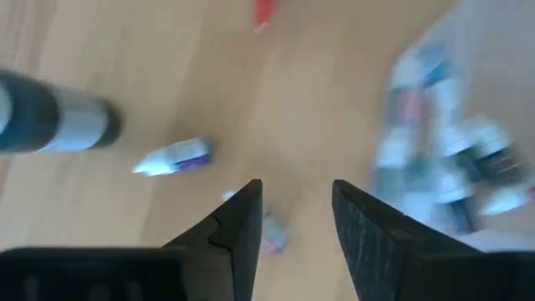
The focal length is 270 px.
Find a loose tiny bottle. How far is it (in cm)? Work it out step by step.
Position in the image: (176, 157)
Opposite edges: (133, 169), (211, 149)
Apparent span = √((211 − 133)² + (169 − 149)²) = 81 px
True span ≈ 5.0 cm
Distance from the camera = focal length × true span ÷ apparent span = 270 × 5.0 ÷ 81 = 16.7 cm
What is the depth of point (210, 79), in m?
0.178
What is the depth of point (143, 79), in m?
0.175
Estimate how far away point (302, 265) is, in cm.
18.5
